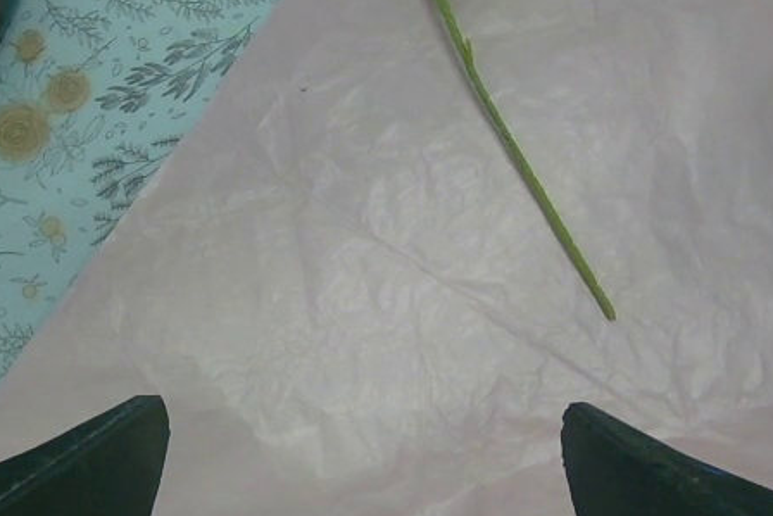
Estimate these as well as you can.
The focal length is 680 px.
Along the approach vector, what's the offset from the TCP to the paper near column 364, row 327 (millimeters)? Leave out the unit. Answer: 185
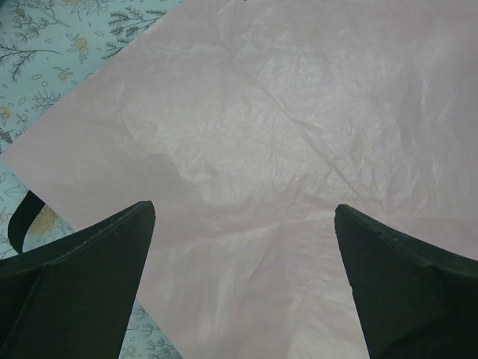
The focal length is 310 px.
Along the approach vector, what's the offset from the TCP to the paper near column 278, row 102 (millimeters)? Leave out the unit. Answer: 215
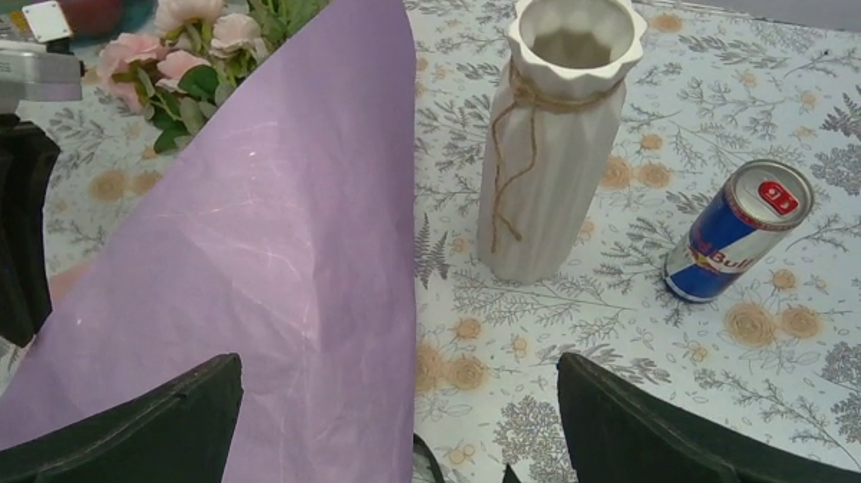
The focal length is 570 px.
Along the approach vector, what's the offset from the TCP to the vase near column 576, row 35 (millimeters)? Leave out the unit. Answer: 237
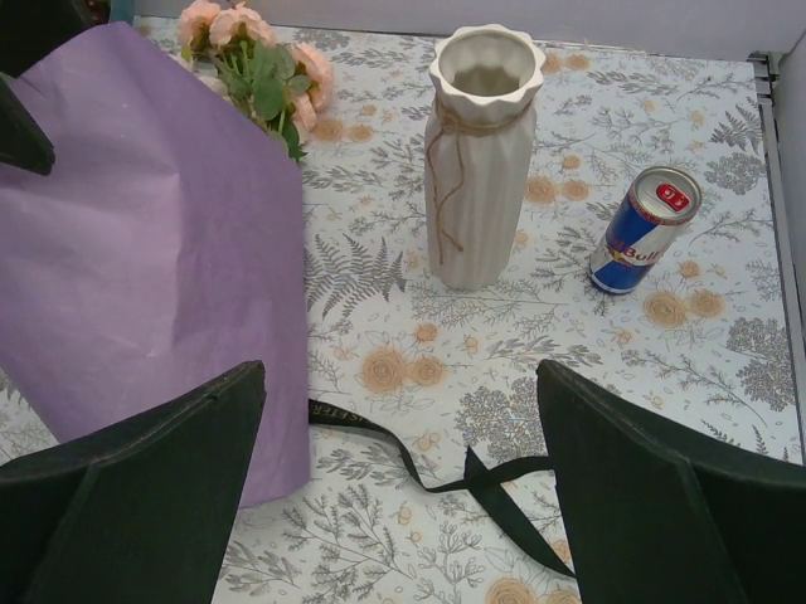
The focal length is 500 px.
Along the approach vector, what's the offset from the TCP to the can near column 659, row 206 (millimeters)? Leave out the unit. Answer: 218
